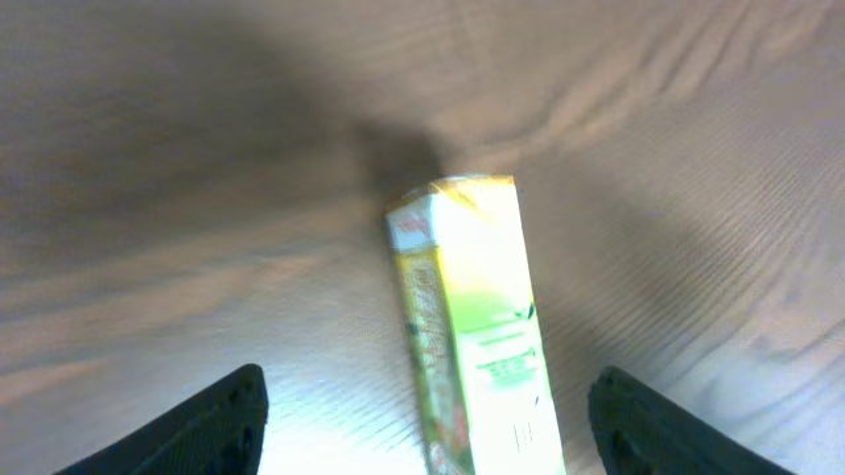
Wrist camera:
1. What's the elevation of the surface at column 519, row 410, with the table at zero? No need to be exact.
0.06 m
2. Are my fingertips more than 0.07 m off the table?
yes
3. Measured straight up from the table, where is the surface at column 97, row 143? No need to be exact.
0.00 m
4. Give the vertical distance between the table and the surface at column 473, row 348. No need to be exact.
0.06 m
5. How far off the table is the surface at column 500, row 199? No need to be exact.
0.05 m
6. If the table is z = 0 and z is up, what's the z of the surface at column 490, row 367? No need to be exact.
0.06 m
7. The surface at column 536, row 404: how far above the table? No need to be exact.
0.06 m
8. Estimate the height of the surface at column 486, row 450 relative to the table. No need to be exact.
0.06 m
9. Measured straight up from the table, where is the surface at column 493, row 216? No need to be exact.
0.05 m
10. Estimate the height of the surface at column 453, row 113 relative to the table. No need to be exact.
0.00 m
